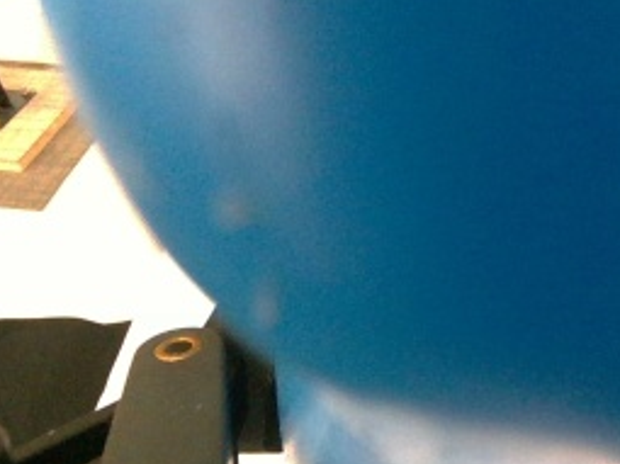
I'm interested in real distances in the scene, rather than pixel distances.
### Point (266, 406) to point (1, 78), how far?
About 1907mm.

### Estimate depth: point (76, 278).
Around 1141mm.

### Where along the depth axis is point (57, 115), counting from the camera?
Its depth is about 1555mm.

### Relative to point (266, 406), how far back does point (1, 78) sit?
Point (1, 78) is 1613mm farther back.

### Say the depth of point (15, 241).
1225mm.

